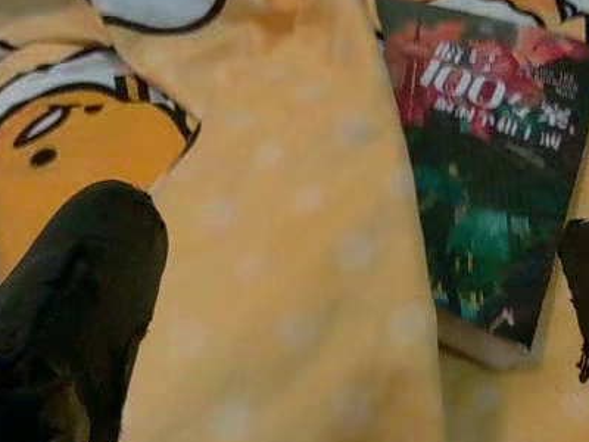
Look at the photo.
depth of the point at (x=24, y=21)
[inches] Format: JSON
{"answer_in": 14.5}
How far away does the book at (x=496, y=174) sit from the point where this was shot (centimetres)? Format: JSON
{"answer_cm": 26.1}
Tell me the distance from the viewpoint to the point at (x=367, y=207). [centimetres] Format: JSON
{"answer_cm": 18.4}
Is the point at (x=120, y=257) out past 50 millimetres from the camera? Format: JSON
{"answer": true}
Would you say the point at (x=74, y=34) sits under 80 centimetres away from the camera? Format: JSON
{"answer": true}
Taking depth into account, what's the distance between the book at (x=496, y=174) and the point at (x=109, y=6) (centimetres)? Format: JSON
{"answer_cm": 23.2}
